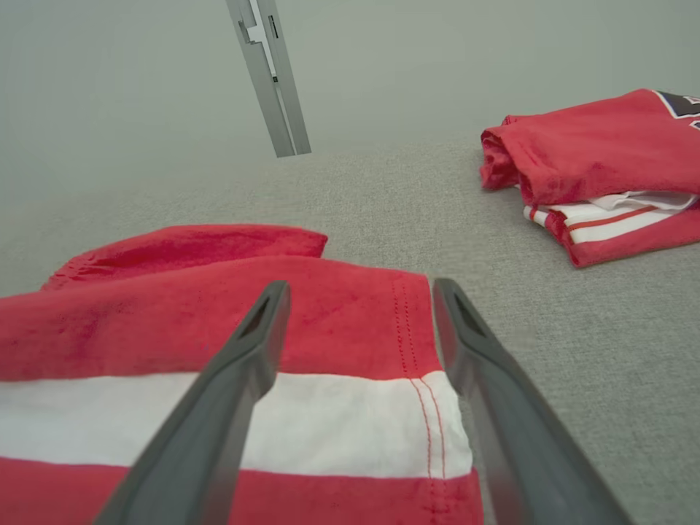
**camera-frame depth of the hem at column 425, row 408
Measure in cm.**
14.2 cm

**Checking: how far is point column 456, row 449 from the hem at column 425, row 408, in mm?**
18 mm

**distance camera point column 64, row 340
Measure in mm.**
156 mm

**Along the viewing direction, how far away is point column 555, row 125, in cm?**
29.7 cm

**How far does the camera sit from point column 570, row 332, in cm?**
18.5 cm

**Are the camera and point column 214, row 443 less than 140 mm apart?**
Yes

